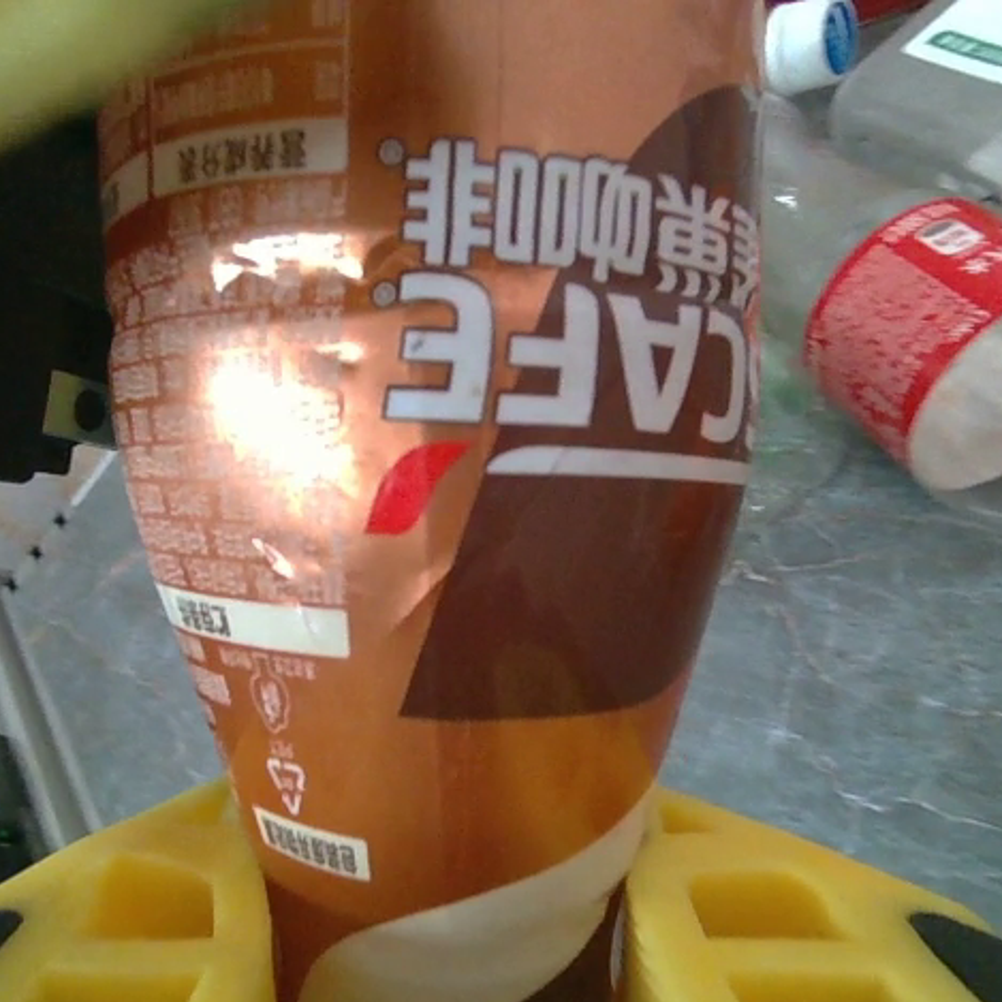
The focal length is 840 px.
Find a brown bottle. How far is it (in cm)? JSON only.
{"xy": [432, 244], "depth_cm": 5.5}
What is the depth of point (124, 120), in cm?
6.2
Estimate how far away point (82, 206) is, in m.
0.10
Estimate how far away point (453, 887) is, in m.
0.06
